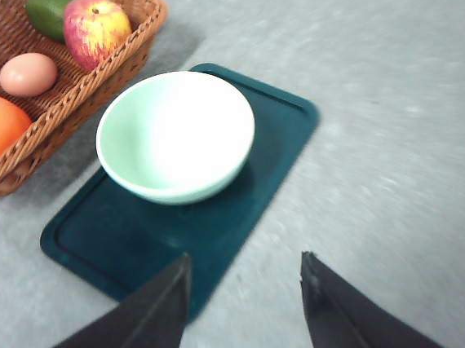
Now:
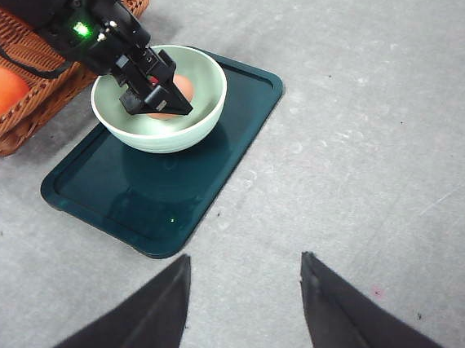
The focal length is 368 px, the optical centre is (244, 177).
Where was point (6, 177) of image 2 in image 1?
[5, 221]
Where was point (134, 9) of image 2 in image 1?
[149, 24]
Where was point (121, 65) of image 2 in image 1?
moved
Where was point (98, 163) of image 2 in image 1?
[105, 208]
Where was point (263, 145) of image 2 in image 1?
[293, 190]
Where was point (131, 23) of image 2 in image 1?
moved
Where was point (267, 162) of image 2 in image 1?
[297, 212]
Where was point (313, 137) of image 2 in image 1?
[353, 182]
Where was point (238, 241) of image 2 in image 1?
[260, 316]
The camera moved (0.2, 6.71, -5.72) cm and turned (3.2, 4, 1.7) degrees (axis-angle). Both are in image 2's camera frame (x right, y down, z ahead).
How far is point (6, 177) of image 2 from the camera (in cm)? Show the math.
Same point in image 1: (5, 221)
Lens distortion: small
Without the rotation = (5, 221) rotated by (-3.2, -4, -1.7) degrees = (-34, 253)
Shift in y = 253 - 177 = 76 px
Pixels from centre = 253 - 177 = 76 px
Depth = (focal length · move down - pixels from centre · move ahead) / shift = (368 · 6.71 - 76 · (-5.72)) / 76 = (2469.28 - (-434.72)) / 76 = 2904 / 76 = 38.2 cm
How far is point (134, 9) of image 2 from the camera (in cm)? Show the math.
Same point in image 1: (149, 24)
Lens distortion: small
Without the rotation = (149, 24) rotated by (-3.2, -4, -1.7) degrees = (119, 48)
Shift in y = 48 - 9 = 39 px
Pixels from centre = 48 - 177 = -129 px
Depth = (focal length · move down - pixels from centre · move ahead) / shift = (368 · 6.71 - (-129) · (-5.72)) / 39 = (2469.28 - 737.88) / 39 = 1731.4 / 39 = 44.4 cm
